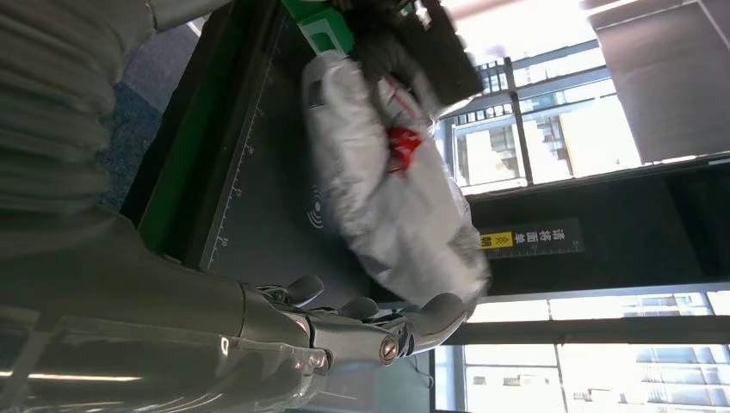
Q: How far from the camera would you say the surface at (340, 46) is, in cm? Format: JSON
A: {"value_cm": 51.9}
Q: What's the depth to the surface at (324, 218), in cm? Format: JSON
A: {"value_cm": 44.9}
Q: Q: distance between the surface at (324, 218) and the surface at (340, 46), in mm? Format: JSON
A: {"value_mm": 251}
